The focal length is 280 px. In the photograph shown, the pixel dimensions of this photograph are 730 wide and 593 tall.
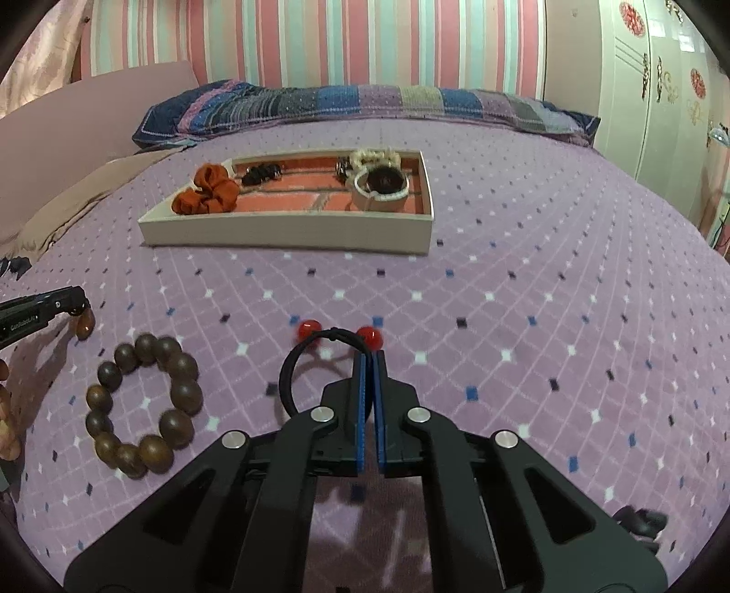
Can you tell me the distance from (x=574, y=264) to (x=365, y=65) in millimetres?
1682

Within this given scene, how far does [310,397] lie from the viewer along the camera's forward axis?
138mm

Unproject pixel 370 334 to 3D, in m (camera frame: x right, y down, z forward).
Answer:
(0.003, 0.023, 0.151)

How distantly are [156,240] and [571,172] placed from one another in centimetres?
81.5

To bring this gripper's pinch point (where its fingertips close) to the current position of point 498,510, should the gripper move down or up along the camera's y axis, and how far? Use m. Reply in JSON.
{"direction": "down", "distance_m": 0.018}

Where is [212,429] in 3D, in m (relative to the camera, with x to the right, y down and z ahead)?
(-0.081, 0.073, 0.121)

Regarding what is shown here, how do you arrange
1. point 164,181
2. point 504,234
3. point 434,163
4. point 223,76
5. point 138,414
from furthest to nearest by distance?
point 223,76
point 164,181
point 434,163
point 504,234
point 138,414

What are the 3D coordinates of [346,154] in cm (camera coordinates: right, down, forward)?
(-2.8, -21.5, 41.0)

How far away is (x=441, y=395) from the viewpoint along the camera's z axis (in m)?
0.14

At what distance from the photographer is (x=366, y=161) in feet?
1.20

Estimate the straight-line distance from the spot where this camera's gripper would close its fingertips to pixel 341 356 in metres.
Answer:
0.03

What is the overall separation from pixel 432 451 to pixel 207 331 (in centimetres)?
16.8

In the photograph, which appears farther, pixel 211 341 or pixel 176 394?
pixel 211 341

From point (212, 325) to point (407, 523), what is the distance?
0.17 m

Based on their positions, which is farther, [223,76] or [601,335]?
[223,76]

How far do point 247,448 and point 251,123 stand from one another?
1218 mm

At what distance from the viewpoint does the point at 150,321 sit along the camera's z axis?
0.577 ft

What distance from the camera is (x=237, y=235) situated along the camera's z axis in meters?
0.24

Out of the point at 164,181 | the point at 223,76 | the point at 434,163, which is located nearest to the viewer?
the point at 434,163

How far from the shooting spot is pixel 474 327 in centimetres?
17.0

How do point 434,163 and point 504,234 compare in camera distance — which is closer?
point 504,234

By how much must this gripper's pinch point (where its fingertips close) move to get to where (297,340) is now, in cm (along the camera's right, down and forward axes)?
(-4.2, -0.6, 3.8)

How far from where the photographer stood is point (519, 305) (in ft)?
0.60

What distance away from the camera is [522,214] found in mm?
307

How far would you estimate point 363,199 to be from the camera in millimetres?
275

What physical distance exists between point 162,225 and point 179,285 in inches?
3.88

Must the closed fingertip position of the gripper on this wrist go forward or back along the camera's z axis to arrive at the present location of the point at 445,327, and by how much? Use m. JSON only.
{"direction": "forward", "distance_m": 0.042}
